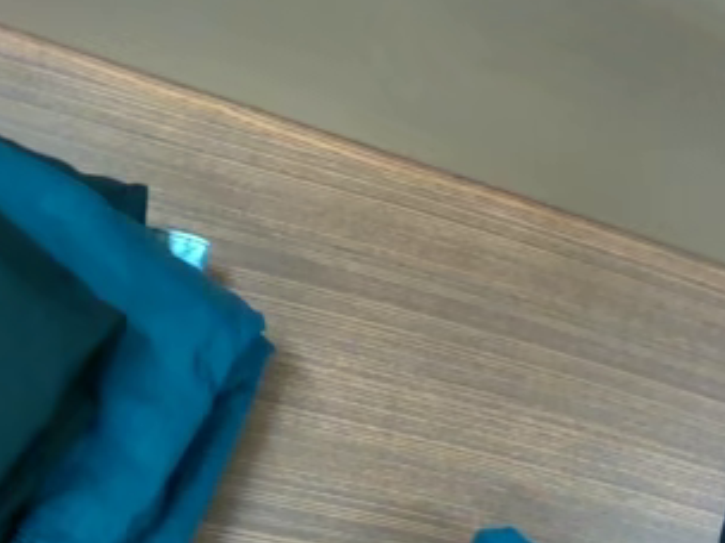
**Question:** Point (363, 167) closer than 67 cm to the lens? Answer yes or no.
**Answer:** yes

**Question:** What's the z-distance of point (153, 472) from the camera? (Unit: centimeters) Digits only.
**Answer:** 33.5

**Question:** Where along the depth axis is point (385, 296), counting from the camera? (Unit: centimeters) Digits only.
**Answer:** 47.1

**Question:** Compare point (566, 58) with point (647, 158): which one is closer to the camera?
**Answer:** point (566, 58)

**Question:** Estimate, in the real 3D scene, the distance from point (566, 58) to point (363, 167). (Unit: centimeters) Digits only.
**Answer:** 16.1

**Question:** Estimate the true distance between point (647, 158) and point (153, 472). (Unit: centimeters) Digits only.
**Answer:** 31.4

